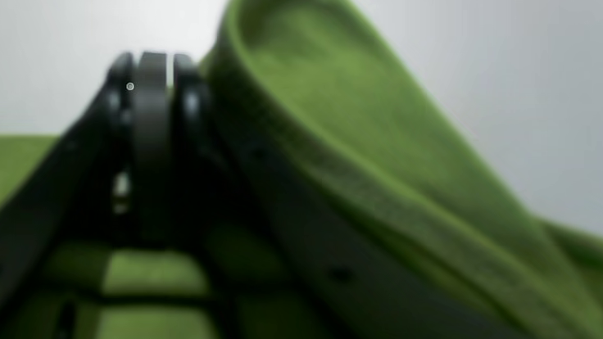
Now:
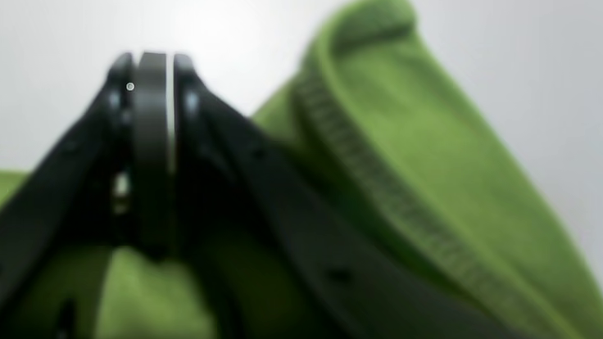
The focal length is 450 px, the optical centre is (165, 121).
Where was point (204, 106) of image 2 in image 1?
on the gripper
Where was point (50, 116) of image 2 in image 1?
hidden
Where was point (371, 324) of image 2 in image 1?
on the gripper
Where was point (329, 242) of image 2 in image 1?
on the gripper
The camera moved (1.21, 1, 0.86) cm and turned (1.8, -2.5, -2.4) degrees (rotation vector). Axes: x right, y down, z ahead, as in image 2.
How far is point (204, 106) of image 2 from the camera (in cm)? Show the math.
Match in image 1: it moves with the camera, so can't triangulate
Depth by eye ≈ 9.7 cm
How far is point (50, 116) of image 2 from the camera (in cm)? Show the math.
Match in image 1: hidden, so can't triangulate
Depth by eye ≈ 13.4 cm
